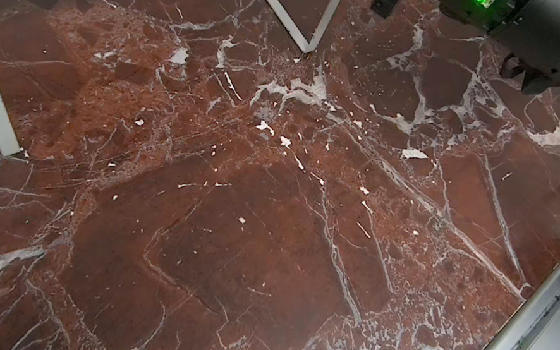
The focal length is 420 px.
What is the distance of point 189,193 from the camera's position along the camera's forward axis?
33.7 centimetres

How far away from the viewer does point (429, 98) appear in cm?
46.4

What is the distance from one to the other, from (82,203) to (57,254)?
0.04m

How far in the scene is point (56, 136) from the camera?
1.057 ft

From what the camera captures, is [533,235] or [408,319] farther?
[533,235]

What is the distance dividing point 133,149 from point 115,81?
65 mm

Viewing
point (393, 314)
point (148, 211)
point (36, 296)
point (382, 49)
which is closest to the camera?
point (36, 296)

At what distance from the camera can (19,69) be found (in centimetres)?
33.6

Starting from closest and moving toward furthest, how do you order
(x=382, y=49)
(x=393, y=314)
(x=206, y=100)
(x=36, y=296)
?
(x=36, y=296) < (x=393, y=314) < (x=206, y=100) < (x=382, y=49)

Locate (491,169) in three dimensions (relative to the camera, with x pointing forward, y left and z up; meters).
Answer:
(0.447, -0.216, 0.007)

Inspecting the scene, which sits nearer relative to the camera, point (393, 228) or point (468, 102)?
point (393, 228)

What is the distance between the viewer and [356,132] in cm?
41.4

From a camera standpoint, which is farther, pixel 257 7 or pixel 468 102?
pixel 468 102

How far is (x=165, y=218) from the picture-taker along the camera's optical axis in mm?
323

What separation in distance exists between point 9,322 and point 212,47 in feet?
0.87

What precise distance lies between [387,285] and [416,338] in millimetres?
41

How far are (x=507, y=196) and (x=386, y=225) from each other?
0.15m

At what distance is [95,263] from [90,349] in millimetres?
51

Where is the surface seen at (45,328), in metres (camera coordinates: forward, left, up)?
(0.271, 0.149, -0.089)

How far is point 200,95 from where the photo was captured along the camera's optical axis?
377 mm

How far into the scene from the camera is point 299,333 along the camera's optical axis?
12.53 inches

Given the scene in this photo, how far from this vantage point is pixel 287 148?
38.3 centimetres

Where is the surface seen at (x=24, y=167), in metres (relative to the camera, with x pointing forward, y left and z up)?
(0.306, 0.188, 0.006)
